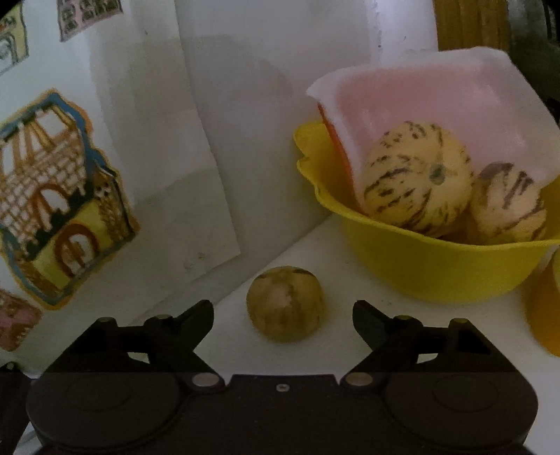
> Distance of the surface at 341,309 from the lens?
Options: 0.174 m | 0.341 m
0.174 m
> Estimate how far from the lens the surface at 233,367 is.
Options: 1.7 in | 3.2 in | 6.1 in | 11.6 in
6.1 in
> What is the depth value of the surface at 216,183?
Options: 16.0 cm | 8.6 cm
16.0 cm
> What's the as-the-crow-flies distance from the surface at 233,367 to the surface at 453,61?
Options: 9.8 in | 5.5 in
9.8 in
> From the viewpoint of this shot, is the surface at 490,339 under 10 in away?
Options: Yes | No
Yes
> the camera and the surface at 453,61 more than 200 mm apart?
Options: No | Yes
No
